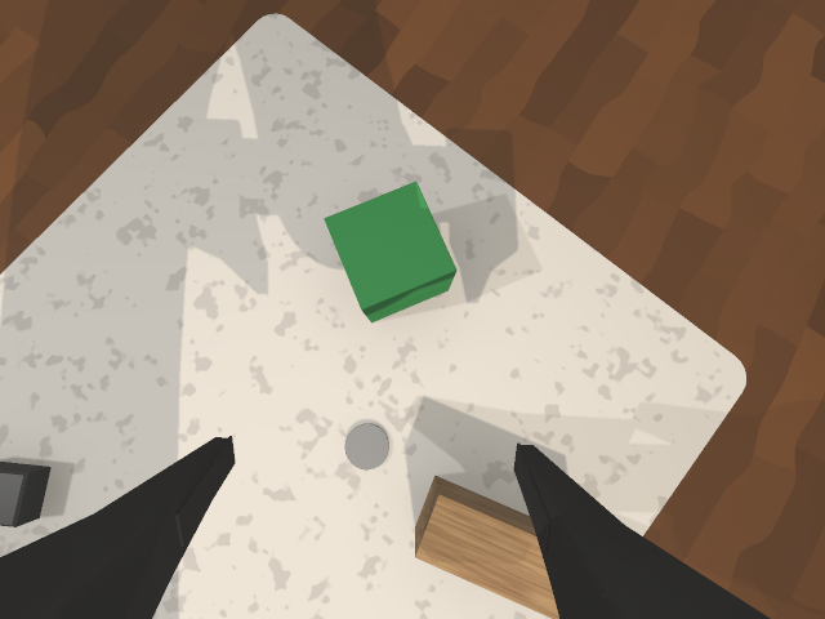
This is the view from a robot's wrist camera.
- tcp to the block at [21, 493] along the approach axis, how far
- 1.2 inches
- How far sideways must you move the gripper to be aligned with the block at [21, 493]?
- left 6.3 inches
- Tell me the horizontal and vertical moves to align the end effector with the cube at [392, 252].
- right 0.2 inches and up 2.4 inches
- Is 1 inch more than the distance from the fingertips to the block at [484, 546]?
- no
- Compute the lateral displacement of the coin at [366, 446] from the center of the fingertips.
- left 0.4 inches
- Determine if point [468, 45] is positioned left of the end effector.
- no
